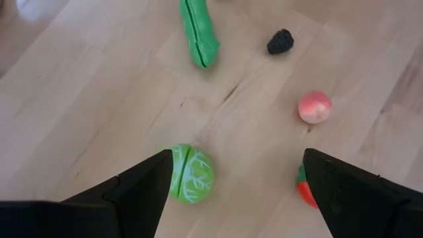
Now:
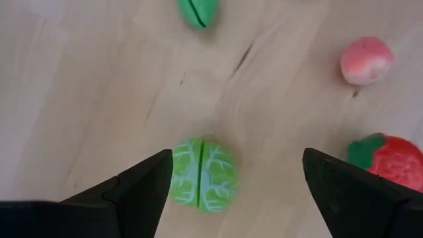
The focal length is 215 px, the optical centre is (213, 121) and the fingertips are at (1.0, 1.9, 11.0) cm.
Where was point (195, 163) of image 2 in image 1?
[182, 158]
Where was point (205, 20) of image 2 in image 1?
[206, 62]
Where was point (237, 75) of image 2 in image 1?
[224, 104]
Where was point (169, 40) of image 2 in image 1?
[178, 73]
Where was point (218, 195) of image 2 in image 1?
[195, 186]
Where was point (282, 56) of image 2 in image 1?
[259, 95]
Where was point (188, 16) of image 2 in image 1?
[195, 58]
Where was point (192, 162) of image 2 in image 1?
[180, 157]
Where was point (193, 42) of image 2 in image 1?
[196, 77]
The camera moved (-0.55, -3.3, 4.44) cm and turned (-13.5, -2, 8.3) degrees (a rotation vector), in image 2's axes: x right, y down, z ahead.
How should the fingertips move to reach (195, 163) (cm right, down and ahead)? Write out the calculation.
In image 1: (182, 158)
Lens distortion: small
With the camera's turn undone = (182, 158) rotated by (13.5, 2, -8.3) degrees = (192, 111)
Parallax in y = 111 - 163 = -52 px
Pixels from centre = 111 - 121 = -10 px
Depth = (focal length * move down - pixels from centre * move ahead) / parallax = (215 * (-3.3) - (-10) * 4.44) / (-52) = (-709.5 - (-44.4)) / (-52) = -665.1 / (-52) = 12.8 cm
Right of the camera = (x - centre x) * depth / focal length = (195 - 213) * 12.8 / 215 = -1.1 cm
Down from the camera = (y - centre y) * depth / focal length = (163 - 121) * 12.8 / 215 = 2.5 cm
From the fingertips = (right, down, depth) - fingertips = (-1.1, 2.5, 12.8) - (1.0, 1.9, 11.0) = (-2.1, 0.6, 1.8) cm
Would the fingertips close on that exact spot? no
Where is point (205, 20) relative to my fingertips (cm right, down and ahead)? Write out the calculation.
In image 1: (206, 62)
Lens distortion: small, but there's too little parallax to triangulate reliably
Depth by eye ≈ 14.2 cm
Right of the camera = (x - centre x) * depth / focal length = (205 - 213) * 14.2 / 215 = -0.5 cm
Down from the camera = (y - centre y) * depth / focal length = (20 - 121) * 14.2 / 215 = -6.7 cm
From the fingertips = (right, down, depth) - fingertips = (-0.5, -6.7, 14.2) - (1.0, 1.9, 11.0) = (-1.5, -8.6, 3.2) cm
Would the fingertips close on that exact spot? no
